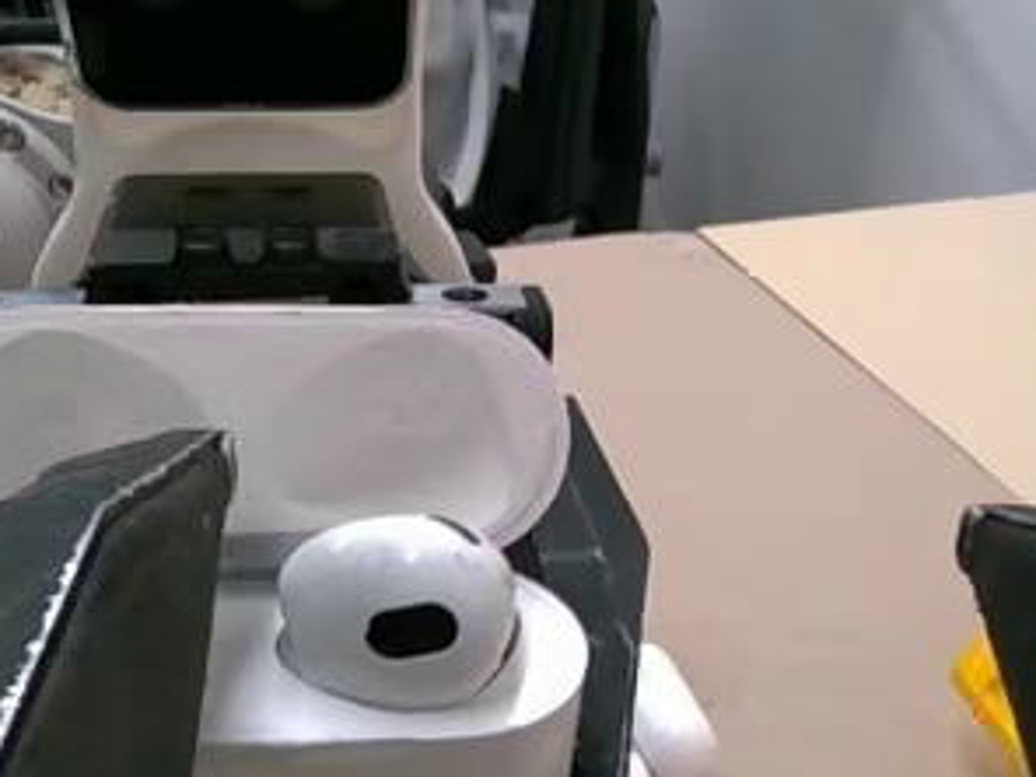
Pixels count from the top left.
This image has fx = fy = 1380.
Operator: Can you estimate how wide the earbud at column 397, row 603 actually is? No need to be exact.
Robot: 2cm
